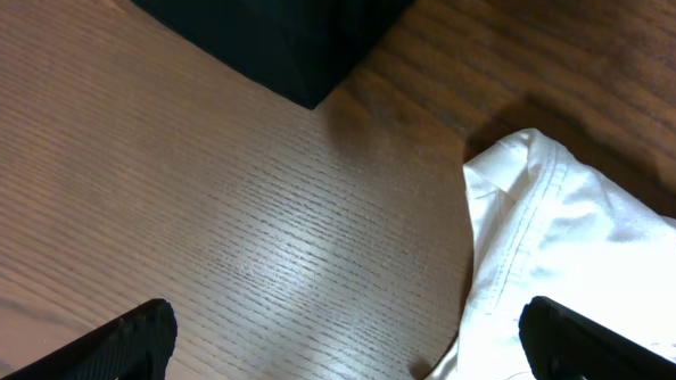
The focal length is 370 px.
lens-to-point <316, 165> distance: 19.3 cm
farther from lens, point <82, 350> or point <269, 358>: point <269, 358>
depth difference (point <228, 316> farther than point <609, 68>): 5.0 cm
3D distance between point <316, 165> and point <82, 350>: 13.8 cm
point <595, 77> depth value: 16.8 cm
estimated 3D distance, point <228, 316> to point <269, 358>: 3.5 cm
